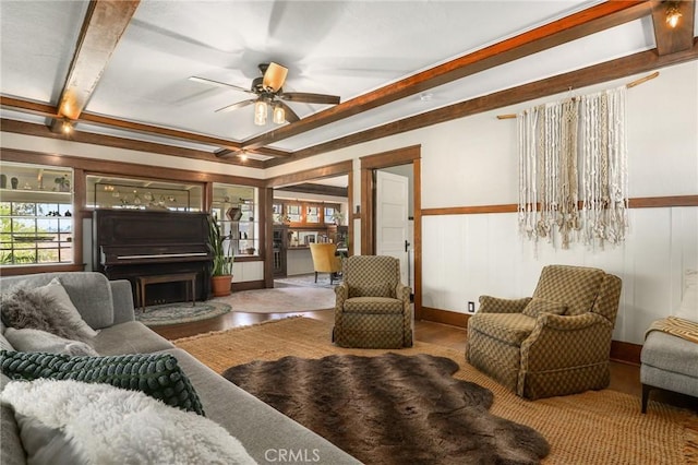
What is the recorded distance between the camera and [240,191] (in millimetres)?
7488

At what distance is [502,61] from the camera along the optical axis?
9.75ft

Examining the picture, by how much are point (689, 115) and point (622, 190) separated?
0.71 m

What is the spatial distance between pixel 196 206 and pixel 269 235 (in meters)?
1.53

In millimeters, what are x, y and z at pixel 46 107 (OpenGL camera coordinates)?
(-3639, 1501, -4246)

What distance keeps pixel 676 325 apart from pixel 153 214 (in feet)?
20.9

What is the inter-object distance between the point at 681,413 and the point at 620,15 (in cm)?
257

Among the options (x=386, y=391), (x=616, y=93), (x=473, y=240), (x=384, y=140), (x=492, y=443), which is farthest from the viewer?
(x=384, y=140)

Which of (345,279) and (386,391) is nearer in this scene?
(386,391)

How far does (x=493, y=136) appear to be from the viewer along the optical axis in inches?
155

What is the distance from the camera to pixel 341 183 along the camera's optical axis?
383 inches

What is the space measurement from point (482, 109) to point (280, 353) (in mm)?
3374

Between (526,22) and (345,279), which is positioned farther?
(345,279)

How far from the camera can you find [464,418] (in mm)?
2057

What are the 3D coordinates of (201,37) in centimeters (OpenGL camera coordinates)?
(-118, 155, -282)

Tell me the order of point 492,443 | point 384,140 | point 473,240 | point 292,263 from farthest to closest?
point 292,263, point 384,140, point 473,240, point 492,443

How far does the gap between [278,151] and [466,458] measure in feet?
19.1

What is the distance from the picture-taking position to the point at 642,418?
211 centimetres

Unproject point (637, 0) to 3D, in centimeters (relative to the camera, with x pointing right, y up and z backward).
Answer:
(182, 146, -223)

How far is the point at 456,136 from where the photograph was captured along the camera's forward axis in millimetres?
4266

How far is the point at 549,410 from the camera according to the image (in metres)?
2.21

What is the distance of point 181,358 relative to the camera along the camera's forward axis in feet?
5.81
